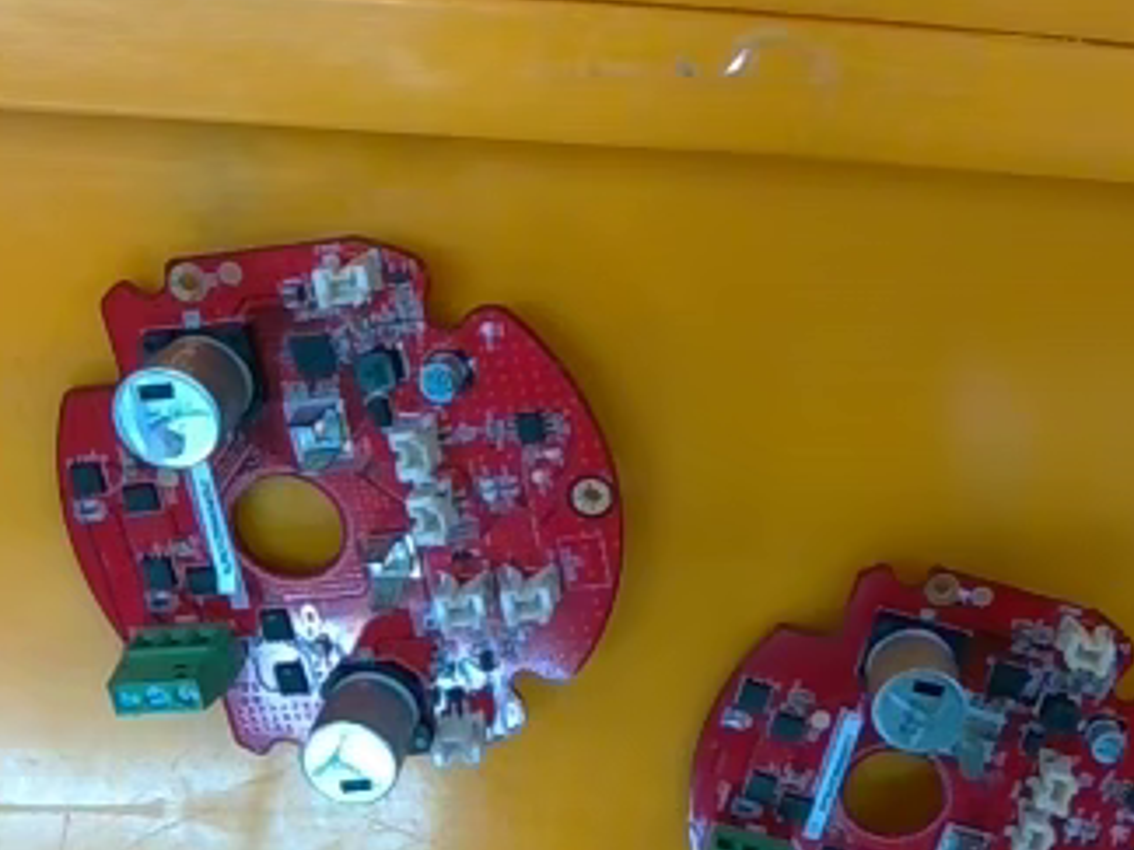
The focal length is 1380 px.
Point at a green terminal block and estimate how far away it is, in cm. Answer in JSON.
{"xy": [197, 666], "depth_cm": 22.1}
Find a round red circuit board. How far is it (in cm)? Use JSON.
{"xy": [1048, 813], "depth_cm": 24.9}
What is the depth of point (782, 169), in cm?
21.8
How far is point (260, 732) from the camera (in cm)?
23.8
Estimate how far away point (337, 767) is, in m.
0.22
